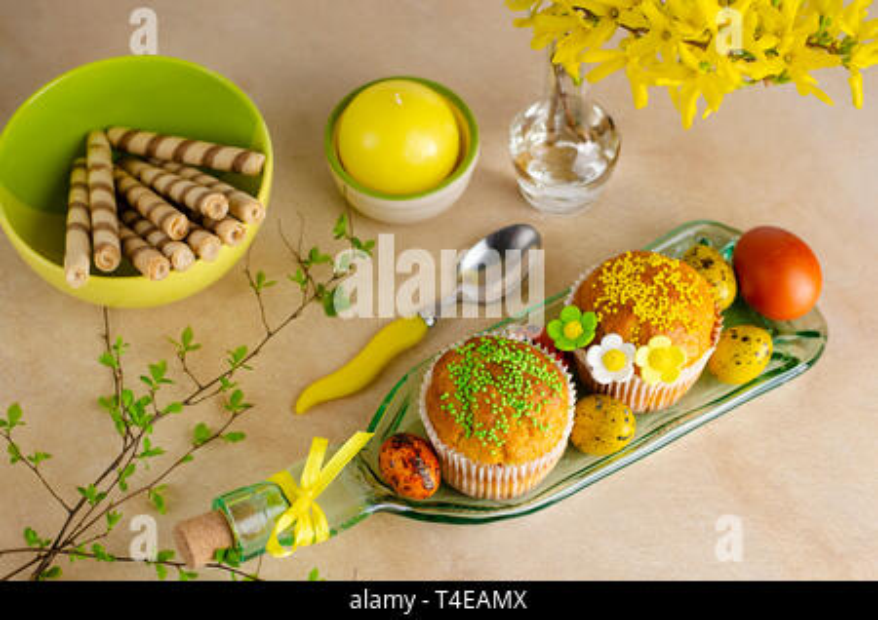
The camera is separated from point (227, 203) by 61.7 cm.
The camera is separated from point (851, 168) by 71.6 cm.
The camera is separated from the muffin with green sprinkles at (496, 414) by 59.1 cm.
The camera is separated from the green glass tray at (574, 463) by 61.7 cm.
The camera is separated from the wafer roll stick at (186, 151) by 65.0 cm.
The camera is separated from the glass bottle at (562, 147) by 69.5 cm.
